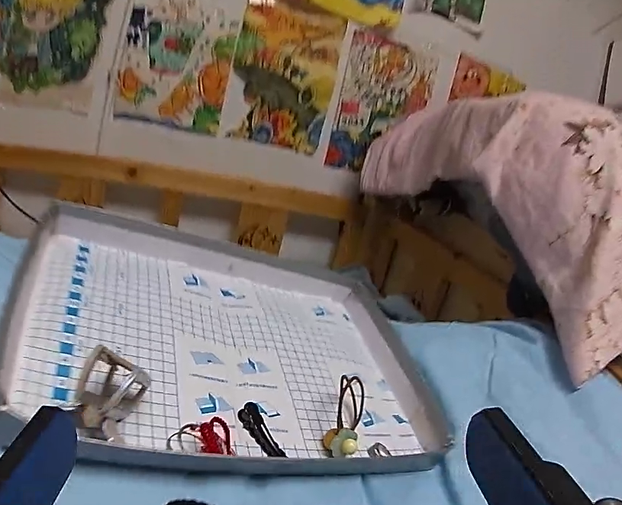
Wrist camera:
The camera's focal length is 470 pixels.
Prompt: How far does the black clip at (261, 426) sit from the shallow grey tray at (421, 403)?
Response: 0.168 m

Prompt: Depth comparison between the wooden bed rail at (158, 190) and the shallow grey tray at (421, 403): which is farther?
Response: The wooden bed rail

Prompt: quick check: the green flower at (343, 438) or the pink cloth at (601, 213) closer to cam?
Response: The green flower

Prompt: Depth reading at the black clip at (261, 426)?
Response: 0.326 m

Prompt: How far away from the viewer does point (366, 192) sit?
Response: 1.121 m

